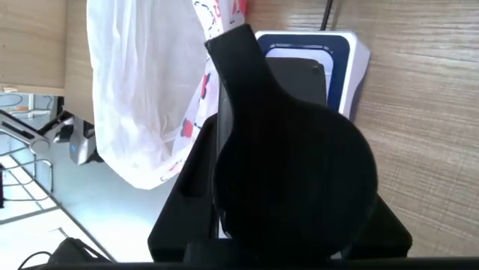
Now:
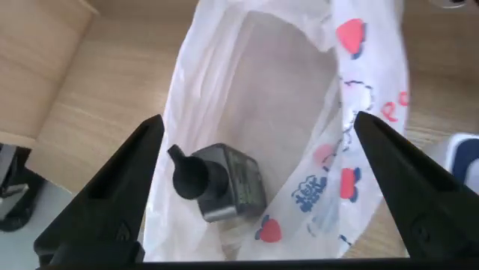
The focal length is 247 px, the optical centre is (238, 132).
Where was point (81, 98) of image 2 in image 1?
[79, 51]
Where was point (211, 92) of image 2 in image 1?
[126, 32]
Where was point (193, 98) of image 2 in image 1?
[110, 40]
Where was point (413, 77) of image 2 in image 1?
out of view
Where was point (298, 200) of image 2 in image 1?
hidden
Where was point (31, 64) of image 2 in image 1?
[38, 31]
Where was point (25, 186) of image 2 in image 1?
hidden
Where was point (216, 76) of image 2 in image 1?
[127, 17]
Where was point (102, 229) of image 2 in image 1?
on the gripper
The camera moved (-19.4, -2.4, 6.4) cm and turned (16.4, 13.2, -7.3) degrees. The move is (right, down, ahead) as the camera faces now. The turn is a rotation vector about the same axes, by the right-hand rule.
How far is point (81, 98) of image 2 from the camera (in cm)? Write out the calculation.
In image 1: (79, 51)
Lens distortion: small
With the camera's turn undone = (79, 51) rotated by (-16.4, -13.2, 7.3) degrees = (8, 91)
Disparity in x = 8 - 81 = -73 px
Pixels from centre = 8 - 238 = -230 px
Depth = (focal length * move right - pixels from centre * move ahead) / disparity = (247 * (-19.4) - (-230) * 6.4) / (-73) = (-4791.8 - (-1472)) / (-73) = -3319.8 / (-73) = 45.5 cm
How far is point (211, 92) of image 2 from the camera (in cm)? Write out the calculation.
In image 1: (126, 32)
Lens distortion: small
With the camera's turn undone = (126, 32) rotated by (-16.4, -13.2, 7.3) degrees = (72, 83)
Disparity in x = 72 - 211 = -139 px
Pixels from centre = 72 - 238 = -166 px
Depth = (focal length * move right - pixels from centre * move ahead) / disparity = (247 * (-19.4) - (-166) * 6.4) / (-139) = (-4791.8 - (-1062.4)) / (-139) = -3729.4 / (-139) = 26.8 cm
